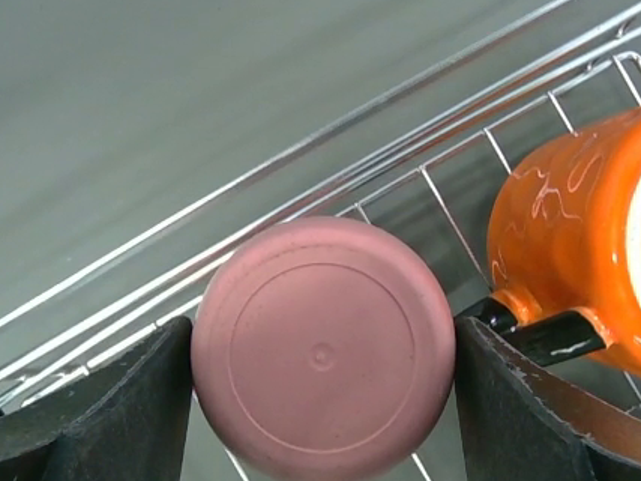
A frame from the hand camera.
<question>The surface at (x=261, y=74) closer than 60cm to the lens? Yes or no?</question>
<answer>yes</answer>
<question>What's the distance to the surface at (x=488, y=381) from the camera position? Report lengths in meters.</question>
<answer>0.113m</answer>
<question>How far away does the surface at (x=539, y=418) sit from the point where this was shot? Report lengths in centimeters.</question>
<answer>8.5cm</answer>
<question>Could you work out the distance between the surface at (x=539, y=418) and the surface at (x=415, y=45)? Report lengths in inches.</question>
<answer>7.9in</answer>
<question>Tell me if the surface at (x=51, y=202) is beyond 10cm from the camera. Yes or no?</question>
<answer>yes</answer>
